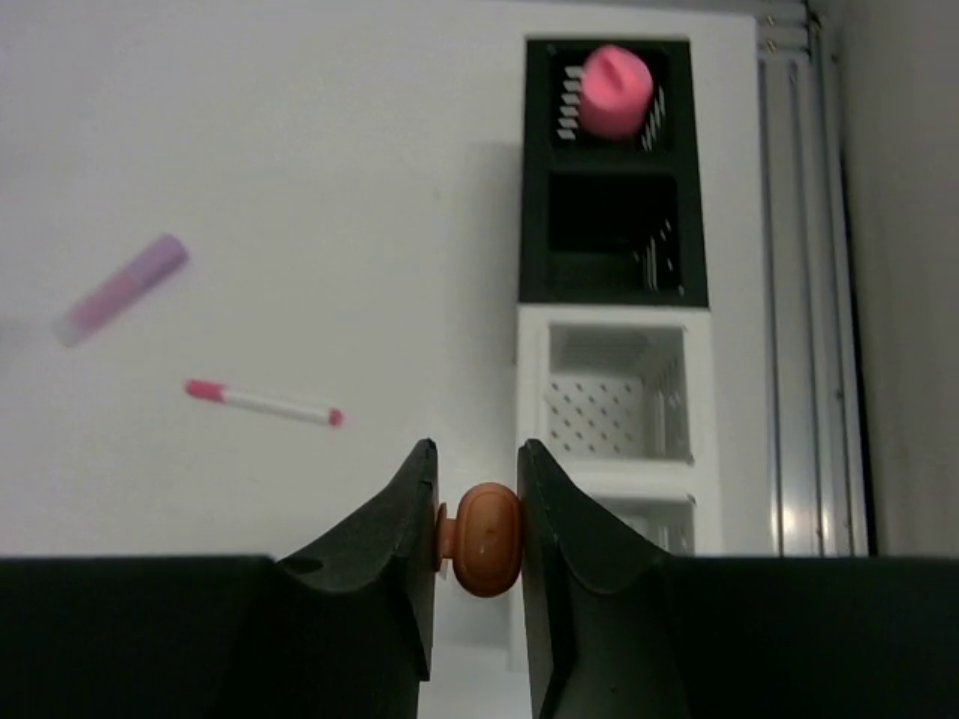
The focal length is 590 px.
[request] What is the Euclidean distance between the pink cap near [618, 78] and the black holder near [610, 205] (meters)? Just the number.
[reply] 0.076
[request] Give your best guess for how wide the pink cap near [618, 78] is. Answer in meters. Just the number.
[reply] 0.041
[request] what is distance of the black holder near [610, 205] to the camera
Answer in meters. Just the number.
[reply] 0.382
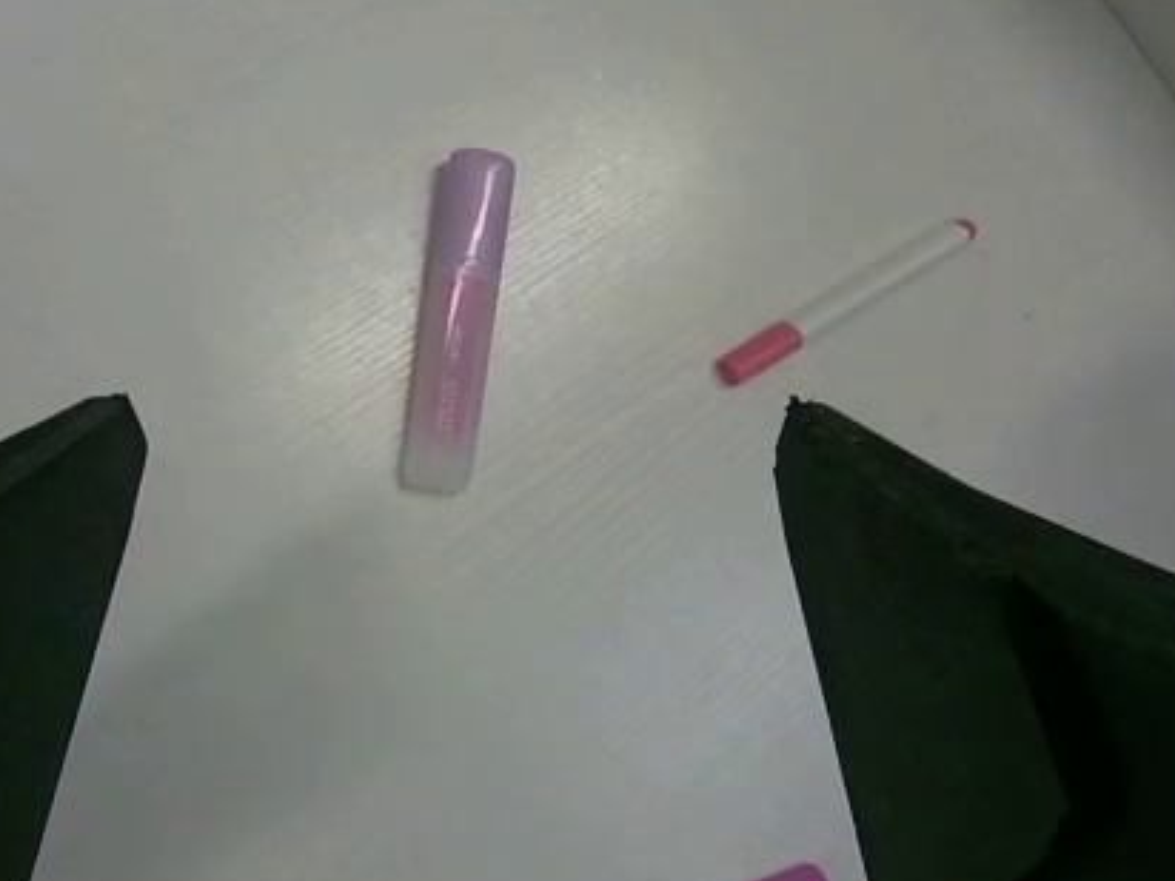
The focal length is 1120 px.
[request] Give your best guess for how wide the lilac highlighter is. Answer in meters. Just the number.
[reply] 0.024
[request] what is distance of the lilac highlighter to the camera
Answer in meters. Just the number.
[reply] 0.387
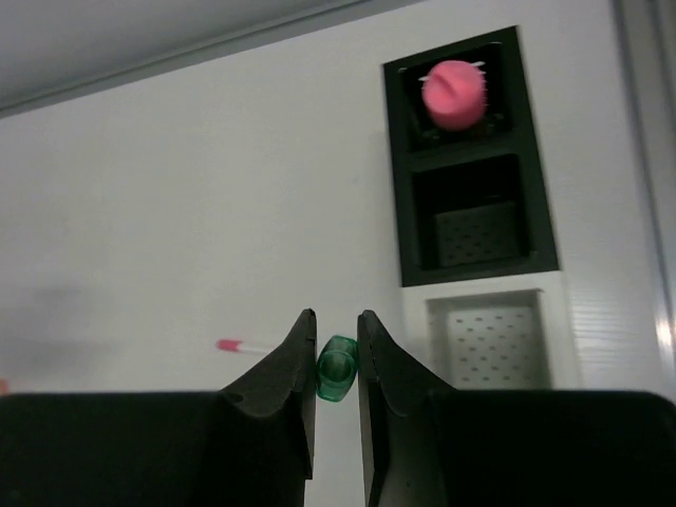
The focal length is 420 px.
[request] what is distance of the pink cap near [454, 89] to the camera
Answer in meters. Just the number.
[reply] 0.286
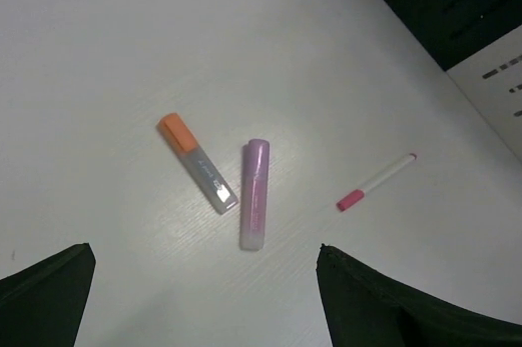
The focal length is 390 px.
[request] what is distance of the lilac highlighter near [256, 150] to the camera
Answer in meters. Just the number.
[reply] 0.419
